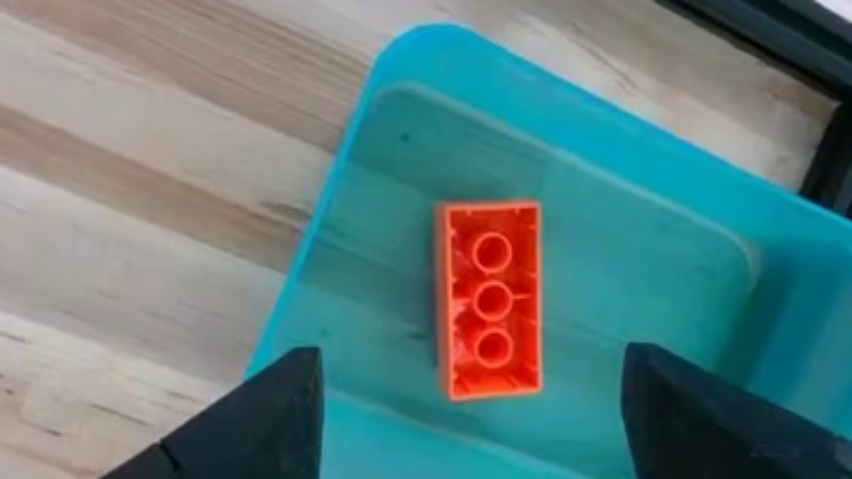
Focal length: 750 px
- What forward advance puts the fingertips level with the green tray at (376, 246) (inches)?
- 5.9 in
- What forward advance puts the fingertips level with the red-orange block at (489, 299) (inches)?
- 5.4 in
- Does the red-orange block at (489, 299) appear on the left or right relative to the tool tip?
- right
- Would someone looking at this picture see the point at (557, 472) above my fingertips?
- no
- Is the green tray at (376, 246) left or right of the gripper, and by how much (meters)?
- 0.023 m left
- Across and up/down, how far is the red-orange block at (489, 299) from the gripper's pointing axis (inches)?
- 0.6 in right; 2.0 in down
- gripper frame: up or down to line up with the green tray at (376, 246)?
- down
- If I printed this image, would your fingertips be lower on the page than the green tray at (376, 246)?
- yes
